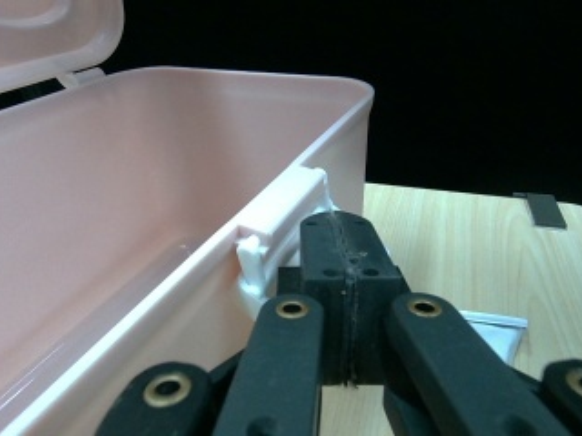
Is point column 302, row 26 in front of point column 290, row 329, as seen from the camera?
No.
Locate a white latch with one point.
column 279, row 233
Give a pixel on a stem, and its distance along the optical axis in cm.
Can't see any stem.
